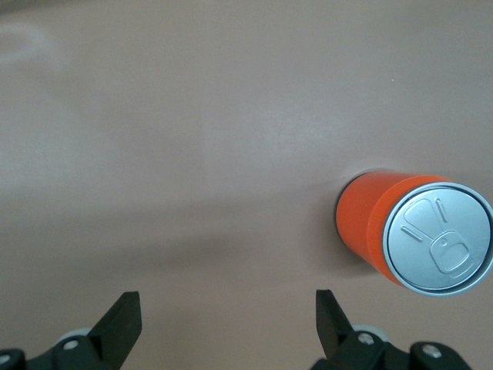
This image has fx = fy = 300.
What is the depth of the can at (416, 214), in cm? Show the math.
Actual span ≈ 16.6 cm
Endpoints: (409, 288), (420, 174)
Span in pixels = √((420 − 409)² + (288 − 174)²) = 115 px
Depth = focal length × actual span / span in pixels = 300 × 16.6 / 115 = 43.3 cm
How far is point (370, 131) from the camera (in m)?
0.596
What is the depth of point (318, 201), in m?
0.610
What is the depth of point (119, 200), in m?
0.611
